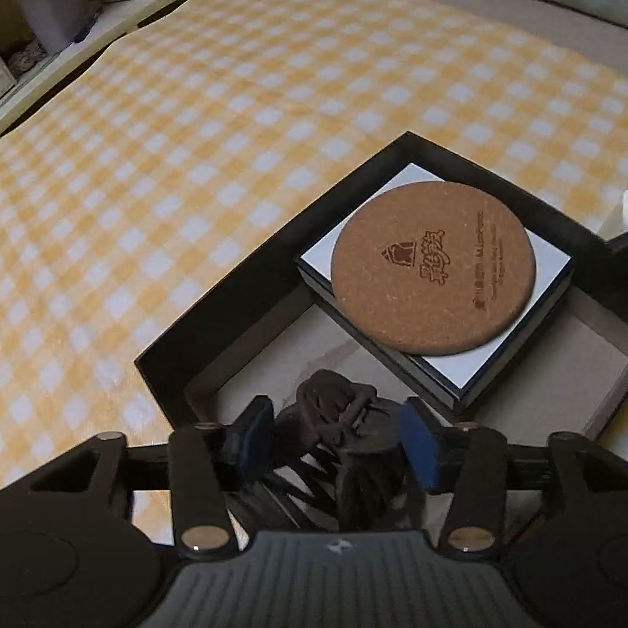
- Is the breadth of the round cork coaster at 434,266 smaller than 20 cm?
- Yes
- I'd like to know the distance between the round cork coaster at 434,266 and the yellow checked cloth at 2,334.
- About 33.5 cm
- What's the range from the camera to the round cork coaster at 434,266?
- About 19.9 cm
